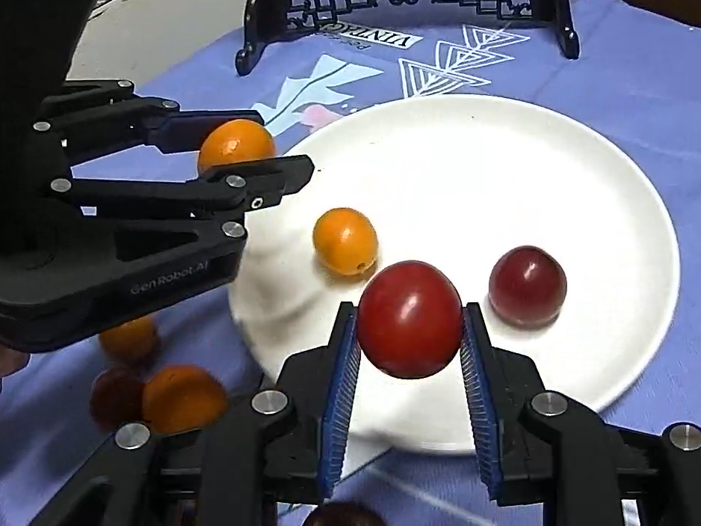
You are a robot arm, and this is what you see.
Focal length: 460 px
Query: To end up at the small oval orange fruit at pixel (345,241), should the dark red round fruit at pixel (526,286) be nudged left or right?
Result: left
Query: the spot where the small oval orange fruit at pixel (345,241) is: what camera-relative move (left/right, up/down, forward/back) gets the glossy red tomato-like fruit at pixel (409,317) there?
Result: left: 34mm, up: 6mm, forward: 136mm
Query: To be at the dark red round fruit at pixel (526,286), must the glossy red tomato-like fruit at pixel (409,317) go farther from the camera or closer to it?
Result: farther
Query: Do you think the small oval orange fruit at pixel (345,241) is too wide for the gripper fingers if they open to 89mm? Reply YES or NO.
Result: NO
